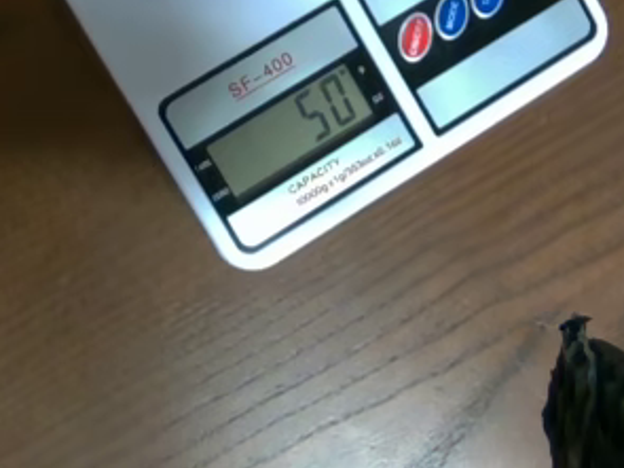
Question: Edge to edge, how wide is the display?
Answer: 2.0 cm

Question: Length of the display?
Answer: 5.0 cm

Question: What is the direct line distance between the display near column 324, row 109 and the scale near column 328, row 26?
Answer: 2.6 cm

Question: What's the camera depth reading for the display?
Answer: 21.7 cm

